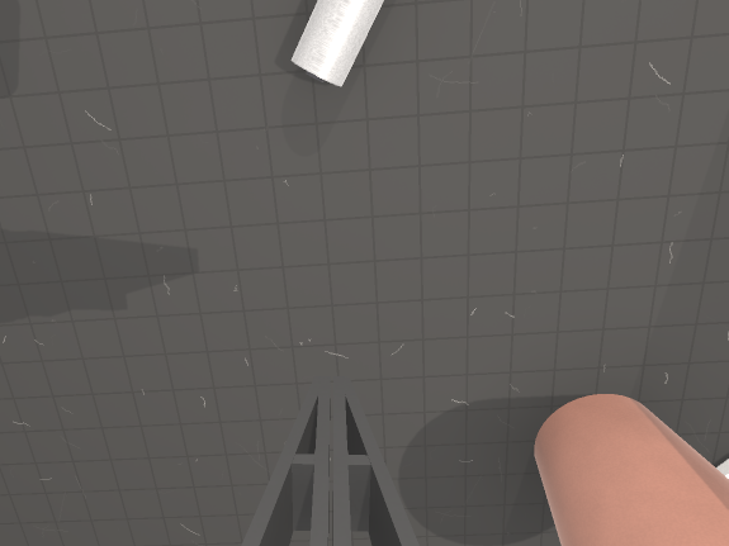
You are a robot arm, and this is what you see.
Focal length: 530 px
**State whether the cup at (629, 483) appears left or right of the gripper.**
right

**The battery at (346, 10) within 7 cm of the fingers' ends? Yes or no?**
no

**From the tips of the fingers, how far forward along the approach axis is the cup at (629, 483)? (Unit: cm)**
4.6 cm

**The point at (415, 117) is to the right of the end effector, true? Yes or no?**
yes

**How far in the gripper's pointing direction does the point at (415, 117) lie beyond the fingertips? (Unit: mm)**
94 mm

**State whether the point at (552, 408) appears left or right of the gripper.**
right

